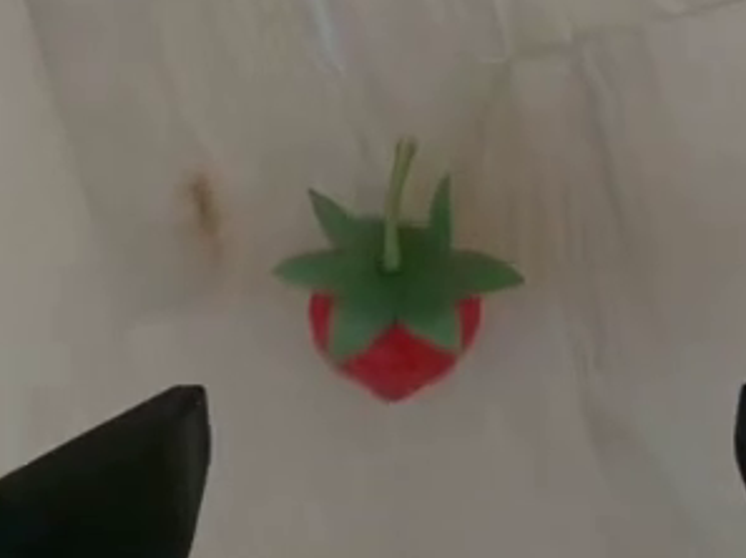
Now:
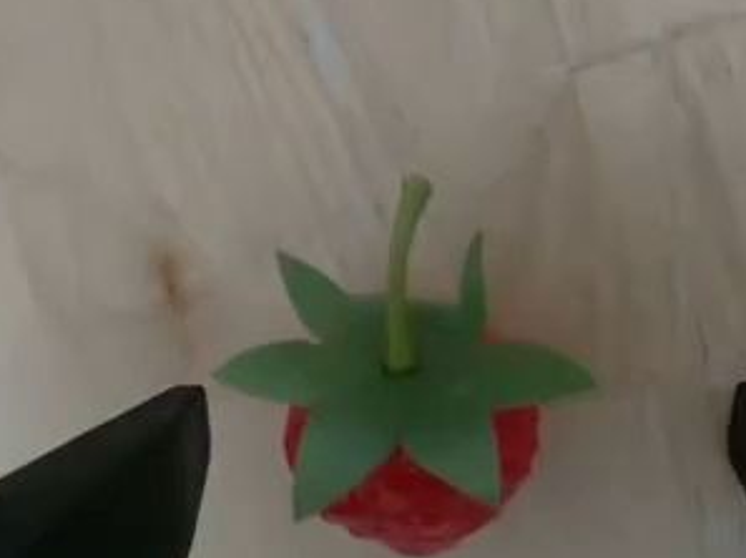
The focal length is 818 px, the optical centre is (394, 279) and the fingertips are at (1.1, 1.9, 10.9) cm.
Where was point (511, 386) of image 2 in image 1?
[467, 282]
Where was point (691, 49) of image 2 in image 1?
[592, 52]
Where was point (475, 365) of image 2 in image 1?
[444, 267]
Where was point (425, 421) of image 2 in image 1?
[411, 305]
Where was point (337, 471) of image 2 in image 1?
[352, 339]
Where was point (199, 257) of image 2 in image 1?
[226, 183]
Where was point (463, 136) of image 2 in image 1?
[432, 107]
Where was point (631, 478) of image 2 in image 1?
[539, 341]
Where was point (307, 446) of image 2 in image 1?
[338, 318]
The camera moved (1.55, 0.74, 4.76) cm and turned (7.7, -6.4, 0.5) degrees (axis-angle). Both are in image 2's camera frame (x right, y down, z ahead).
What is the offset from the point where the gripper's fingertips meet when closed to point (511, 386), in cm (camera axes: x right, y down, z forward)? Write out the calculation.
Same point in image 1: (467, 282)
Lens distortion: small
Without the rotation = (467, 282) rotated by (-7.7, 6.4, -0.5) degrees = (562, 393)
Parallax in x = 562 - 511 = 51 px
Pixels from centre = 562 - 394 = 168 px
Depth = (focal length × move right - pixels from centre × move ahead) / parallax = (818 × 1.55 - 168 × 4.76) / 51 = (1267.9 - 799.68) / 51 = 468.22 / 51 = 9.2 cm
Right of the camera = (x - centre x) × depth / focal length = (511 - 394) × 9.2 / 818 = 1.3 cm
Down from the camera = (y - centre y) × depth / focal length = (386 - 279) × 9.2 / 818 = 1.2 cm
Offset = (right, down, depth) - fingertips = (1.3, 1.2, 9.2) - (1.1, 1.9, 10.9) = (0.2, -0.7, -1.7) cm
Between the fingers? maybe
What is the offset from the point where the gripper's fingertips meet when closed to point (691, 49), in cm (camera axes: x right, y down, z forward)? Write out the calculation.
Same point in image 1: (592, 52)
Lens distortion: small
Without the rotation = (592, 52) rotated by (-7.7, 6.4, -0.5) degrees = (683, 159)
Parallax in y = 159 - 49 = 110 px
Pixels from centre = 159 - 279 = -120 px
Depth = (focal length × move down - pixels from centre × move ahead) / parallax = (818 × 0.74 - (-120) × 4.76) / 110 = (605.32 - (-571.2)) / 110 = 1176.52 / 110 = 10.7 cm
Right of the camera = (x - centre x) × depth / focal length = (691 - 394) × 10.7 / 818 = 3.9 cm
Down from the camera = (y - centre y) × depth / focal length = (49 - 279) × 10.7 / 818 = -3.0 cm
Offset = (right, down, depth) - fingertips = (3.9, -3.0, 10.7) - (1.1, 1.9, 10.9) = (2.8, -4.9, -0.2) cm
Between the fingers? no
